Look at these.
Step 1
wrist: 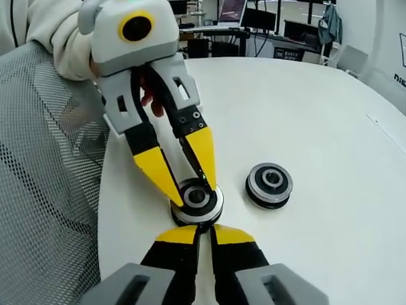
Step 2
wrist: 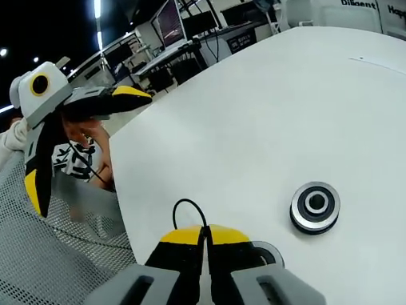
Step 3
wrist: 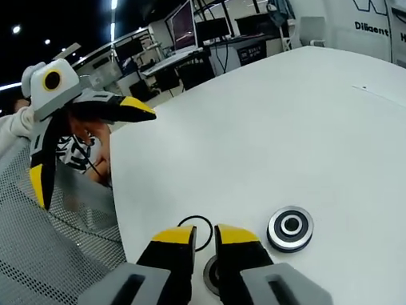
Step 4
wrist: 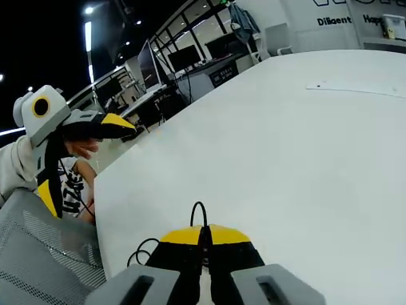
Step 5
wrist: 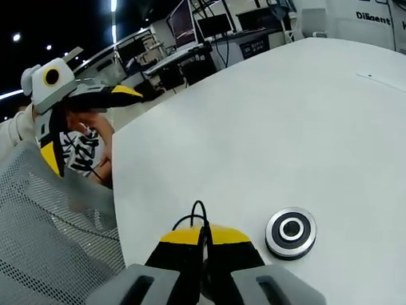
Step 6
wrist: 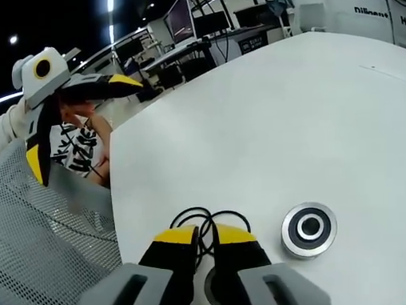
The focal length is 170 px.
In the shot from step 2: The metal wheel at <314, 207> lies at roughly 10.2 cm from the camera.
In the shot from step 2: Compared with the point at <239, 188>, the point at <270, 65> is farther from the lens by 20.0 cm.
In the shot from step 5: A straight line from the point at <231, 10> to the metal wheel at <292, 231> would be 449.4 cm long.
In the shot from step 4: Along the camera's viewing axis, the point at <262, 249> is 13.6 cm out.
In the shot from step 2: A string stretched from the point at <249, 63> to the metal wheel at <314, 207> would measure 44.7 cm.
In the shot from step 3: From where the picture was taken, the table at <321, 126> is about 22.3 cm away.
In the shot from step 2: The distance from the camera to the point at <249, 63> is 43.0 cm.
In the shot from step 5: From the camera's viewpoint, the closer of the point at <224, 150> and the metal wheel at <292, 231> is the metal wheel at <292, 231>.
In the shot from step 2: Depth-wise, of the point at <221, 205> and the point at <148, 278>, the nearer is the point at <148, 278>.
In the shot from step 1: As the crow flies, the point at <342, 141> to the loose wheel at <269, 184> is 18.6 cm.
